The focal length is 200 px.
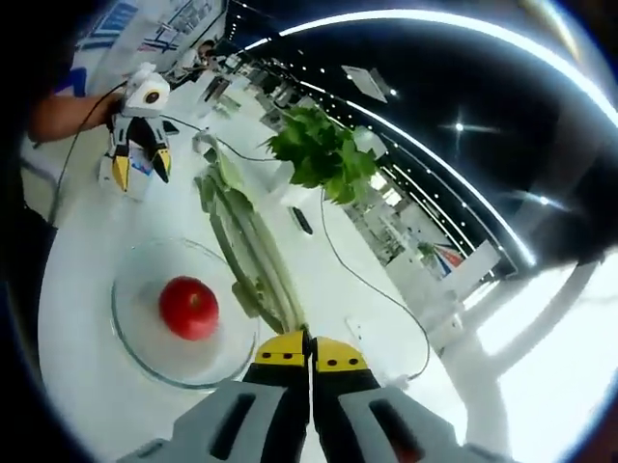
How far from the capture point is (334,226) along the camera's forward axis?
36.91 inches

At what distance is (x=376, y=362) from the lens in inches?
16.71

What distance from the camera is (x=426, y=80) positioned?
2.094m

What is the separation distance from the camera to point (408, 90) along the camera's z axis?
2.641m

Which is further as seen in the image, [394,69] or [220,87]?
[394,69]

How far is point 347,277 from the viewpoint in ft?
2.142

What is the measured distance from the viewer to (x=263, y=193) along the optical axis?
608 millimetres

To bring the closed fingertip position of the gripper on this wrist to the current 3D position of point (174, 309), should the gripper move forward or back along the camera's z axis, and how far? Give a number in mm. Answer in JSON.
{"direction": "forward", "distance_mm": 24}

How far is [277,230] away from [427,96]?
11.451 feet

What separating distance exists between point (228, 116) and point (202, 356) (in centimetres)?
113.6

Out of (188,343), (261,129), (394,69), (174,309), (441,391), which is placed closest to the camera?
(174,309)

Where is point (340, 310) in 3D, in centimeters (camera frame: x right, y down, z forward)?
(4.8, 18.1, 48.5)

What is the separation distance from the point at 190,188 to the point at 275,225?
244 mm

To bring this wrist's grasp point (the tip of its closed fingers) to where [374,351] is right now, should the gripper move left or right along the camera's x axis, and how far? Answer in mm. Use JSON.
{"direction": "right", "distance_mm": 125}

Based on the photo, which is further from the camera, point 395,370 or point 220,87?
point 220,87

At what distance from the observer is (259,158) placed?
802 mm

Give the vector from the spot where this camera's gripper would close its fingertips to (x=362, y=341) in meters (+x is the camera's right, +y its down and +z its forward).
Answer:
(0.091, 0.203, 0.322)

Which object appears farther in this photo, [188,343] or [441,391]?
[441,391]

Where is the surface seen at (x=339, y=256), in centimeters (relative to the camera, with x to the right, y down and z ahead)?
(6.6, 6.8, 73.1)

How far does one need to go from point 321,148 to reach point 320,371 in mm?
522

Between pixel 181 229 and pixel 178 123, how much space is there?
463 millimetres

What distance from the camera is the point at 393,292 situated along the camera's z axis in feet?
3.068

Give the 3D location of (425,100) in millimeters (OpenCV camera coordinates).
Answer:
(1760, -2307, 2554)

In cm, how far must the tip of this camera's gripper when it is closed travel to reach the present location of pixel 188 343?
18.7

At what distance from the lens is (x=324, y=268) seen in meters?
0.577

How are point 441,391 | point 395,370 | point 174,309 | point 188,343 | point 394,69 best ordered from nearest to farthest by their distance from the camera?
point 174,309
point 188,343
point 395,370
point 441,391
point 394,69

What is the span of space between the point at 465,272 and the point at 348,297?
5067 mm
